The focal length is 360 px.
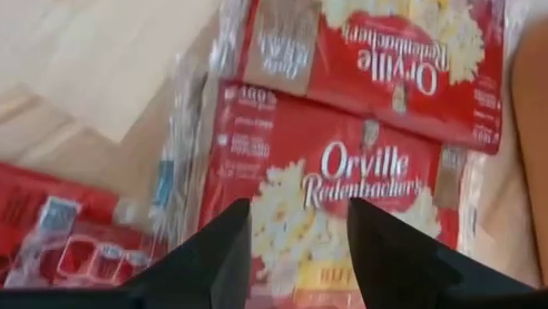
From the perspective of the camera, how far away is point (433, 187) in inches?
8.22

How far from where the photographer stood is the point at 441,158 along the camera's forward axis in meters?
0.21

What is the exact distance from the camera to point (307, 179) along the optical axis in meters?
0.17

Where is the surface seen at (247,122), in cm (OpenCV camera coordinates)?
(-1.1, -1.4, 15.7)

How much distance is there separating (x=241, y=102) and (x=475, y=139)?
0.14 m

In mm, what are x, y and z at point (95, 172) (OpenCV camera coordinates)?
(-71, 7, 142)

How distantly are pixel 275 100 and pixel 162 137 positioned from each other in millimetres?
52

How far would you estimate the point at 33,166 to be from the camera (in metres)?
0.13

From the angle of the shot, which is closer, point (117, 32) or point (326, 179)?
point (117, 32)

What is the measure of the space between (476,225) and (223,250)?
0.22 meters

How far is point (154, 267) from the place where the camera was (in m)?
0.06

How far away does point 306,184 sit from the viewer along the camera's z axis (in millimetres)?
173

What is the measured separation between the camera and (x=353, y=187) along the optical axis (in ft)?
0.60

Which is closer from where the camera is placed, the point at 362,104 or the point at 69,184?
the point at 69,184

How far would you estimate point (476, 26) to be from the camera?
0.689 ft

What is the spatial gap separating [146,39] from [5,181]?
75mm

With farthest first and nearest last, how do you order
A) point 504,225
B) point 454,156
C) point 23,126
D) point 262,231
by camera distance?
1. point 504,225
2. point 454,156
3. point 262,231
4. point 23,126

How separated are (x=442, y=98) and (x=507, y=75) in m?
0.09

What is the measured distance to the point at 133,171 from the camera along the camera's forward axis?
14.8 centimetres

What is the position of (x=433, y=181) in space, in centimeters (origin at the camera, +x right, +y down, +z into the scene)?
(9.2, 1.5, 20.8)

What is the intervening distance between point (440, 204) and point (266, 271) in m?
0.12

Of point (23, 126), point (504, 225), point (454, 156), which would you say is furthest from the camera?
point (504, 225)

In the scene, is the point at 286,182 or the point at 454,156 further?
the point at 454,156
